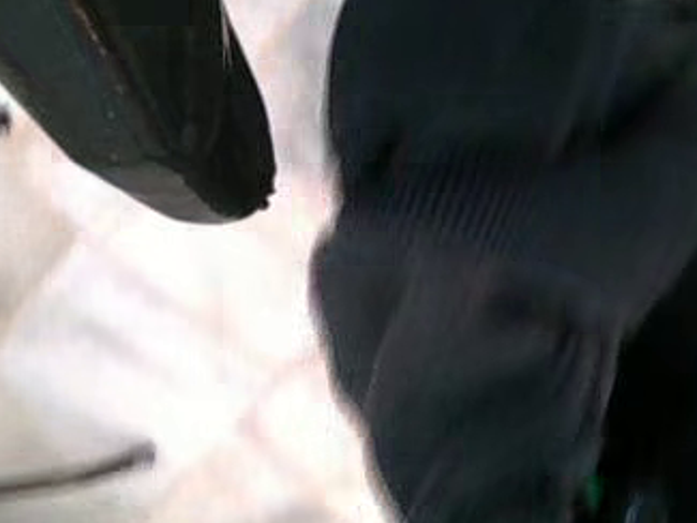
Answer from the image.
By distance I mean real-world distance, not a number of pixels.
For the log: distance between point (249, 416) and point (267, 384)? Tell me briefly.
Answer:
roughly 5.2 centimetres
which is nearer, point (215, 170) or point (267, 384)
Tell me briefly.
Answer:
Closer: point (215, 170)
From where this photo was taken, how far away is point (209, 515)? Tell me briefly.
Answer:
Maybe 109.0 centimetres.
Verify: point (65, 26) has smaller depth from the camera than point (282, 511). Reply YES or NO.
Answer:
YES
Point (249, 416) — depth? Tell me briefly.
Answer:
Around 101.2 centimetres.
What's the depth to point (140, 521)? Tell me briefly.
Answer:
112.3 centimetres.
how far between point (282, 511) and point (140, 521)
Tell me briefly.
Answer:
My estimate is 19.6 centimetres.
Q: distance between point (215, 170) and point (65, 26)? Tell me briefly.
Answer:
Roughly 2.6 centimetres.
